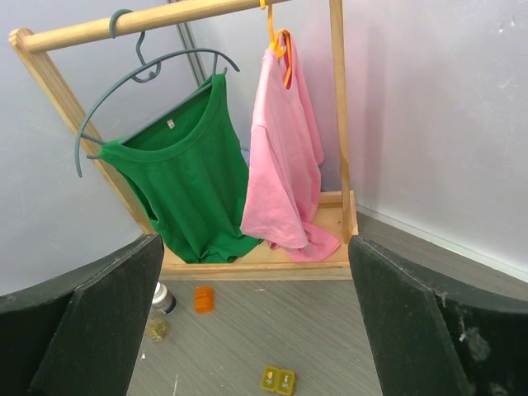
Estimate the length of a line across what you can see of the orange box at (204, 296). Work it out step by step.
Physical span ~ 6.0 cm
Edge pixels: (204, 286), (204, 313)
Span in pixels = 313 - 286 = 27 px
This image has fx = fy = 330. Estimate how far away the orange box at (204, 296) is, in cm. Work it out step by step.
Distance from the camera = focal length * physical span / span in pixels = 330 * 6.0 / 27 = 73.3 cm
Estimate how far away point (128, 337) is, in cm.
11.2
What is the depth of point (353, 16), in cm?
58.8
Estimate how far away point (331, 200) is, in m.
0.861
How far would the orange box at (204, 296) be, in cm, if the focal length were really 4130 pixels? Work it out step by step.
Distance from the camera = focal length * physical span / span in pixels = 4130 * 6.0 / 27 = 917.8 cm
